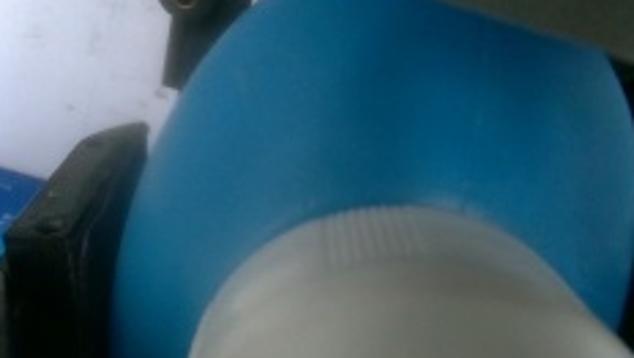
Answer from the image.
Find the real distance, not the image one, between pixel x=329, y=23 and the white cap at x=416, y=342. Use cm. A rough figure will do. Around 3 centimetres, point to point.
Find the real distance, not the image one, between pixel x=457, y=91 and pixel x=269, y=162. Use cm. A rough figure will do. Around 2 centimetres, point to point.
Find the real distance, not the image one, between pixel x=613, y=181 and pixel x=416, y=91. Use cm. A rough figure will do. Around 3 centimetres, point to point.
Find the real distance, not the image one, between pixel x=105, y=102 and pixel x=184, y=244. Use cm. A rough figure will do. Around 32 centimetres, point to point.
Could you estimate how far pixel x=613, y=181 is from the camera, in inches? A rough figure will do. Roughly 3 inches from the viewpoint.
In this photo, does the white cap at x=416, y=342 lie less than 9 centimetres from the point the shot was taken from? yes
